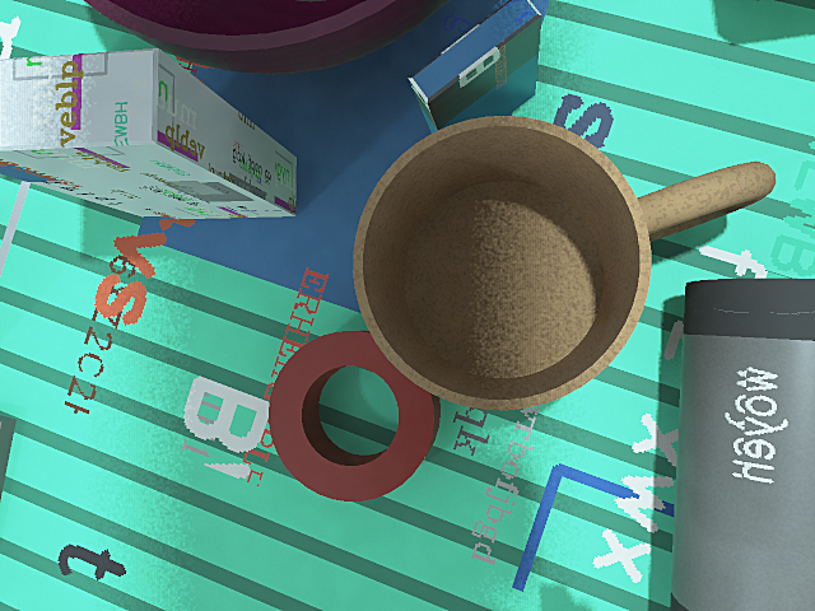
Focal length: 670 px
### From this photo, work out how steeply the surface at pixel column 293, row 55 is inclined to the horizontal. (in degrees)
87°.

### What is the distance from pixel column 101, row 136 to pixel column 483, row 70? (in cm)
10 centimeters.

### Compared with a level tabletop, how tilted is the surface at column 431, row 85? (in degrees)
1°.

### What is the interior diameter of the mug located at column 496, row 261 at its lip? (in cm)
7 centimeters.

